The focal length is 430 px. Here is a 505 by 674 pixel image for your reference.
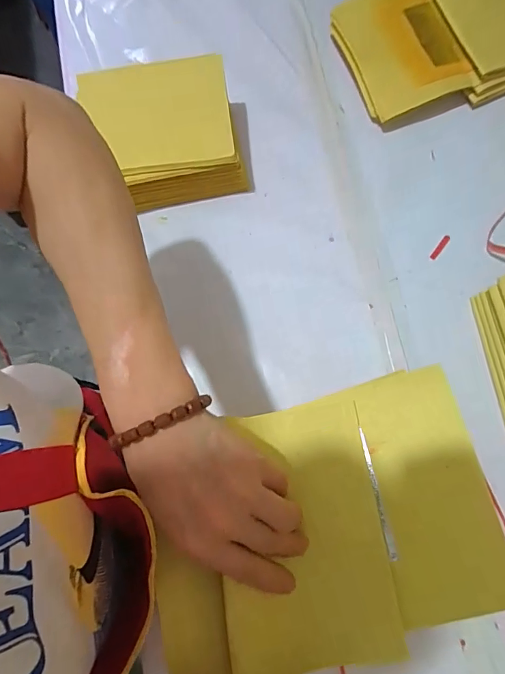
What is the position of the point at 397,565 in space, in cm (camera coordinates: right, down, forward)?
(9.4, 14.9, 27.1)

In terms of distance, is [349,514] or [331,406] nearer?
[349,514]

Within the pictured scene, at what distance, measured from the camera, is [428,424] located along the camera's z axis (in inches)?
11.11

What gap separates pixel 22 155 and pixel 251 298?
30.8cm

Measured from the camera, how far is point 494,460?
0.44m

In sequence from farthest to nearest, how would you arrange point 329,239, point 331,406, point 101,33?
point 101,33 → point 329,239 → point 331,406

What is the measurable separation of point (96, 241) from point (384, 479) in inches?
9.50

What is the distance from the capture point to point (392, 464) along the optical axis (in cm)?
28.7

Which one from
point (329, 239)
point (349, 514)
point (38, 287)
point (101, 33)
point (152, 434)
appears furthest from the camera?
point (38, 287)

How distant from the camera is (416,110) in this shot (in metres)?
0.53

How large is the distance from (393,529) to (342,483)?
43mm

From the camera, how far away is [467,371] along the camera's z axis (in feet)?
1.54

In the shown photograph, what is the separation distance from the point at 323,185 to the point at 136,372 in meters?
0.37

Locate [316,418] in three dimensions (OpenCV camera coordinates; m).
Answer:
(0.046, 0.059, 0.308)

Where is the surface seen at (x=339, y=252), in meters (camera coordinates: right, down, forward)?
(0.100, -0.096, 0.504)

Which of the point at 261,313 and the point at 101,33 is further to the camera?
the point at 101,33

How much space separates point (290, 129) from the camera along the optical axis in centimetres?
54.0

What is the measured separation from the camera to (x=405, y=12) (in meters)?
0.54

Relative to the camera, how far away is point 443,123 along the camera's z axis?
1.786ft

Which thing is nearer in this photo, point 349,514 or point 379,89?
point 349,514

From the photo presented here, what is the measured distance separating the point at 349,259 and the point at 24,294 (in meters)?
1.27

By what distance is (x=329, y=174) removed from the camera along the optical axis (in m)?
0.53

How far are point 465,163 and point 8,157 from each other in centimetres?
49.9
